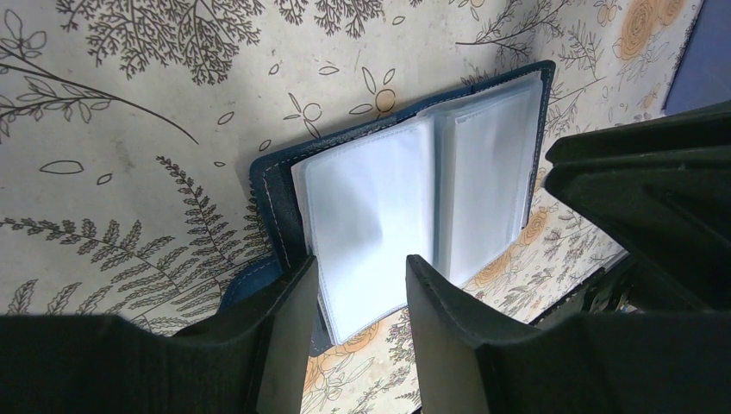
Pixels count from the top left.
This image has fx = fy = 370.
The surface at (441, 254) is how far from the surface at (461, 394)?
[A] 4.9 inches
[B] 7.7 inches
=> A
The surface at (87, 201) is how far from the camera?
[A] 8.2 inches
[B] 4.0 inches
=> B
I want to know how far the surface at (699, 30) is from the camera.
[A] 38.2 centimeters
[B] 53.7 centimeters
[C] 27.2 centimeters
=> C
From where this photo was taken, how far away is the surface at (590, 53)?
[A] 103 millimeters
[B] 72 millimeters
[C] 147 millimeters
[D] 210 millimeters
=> D
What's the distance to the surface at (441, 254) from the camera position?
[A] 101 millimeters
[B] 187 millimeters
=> B
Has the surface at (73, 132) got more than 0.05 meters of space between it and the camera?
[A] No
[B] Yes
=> B
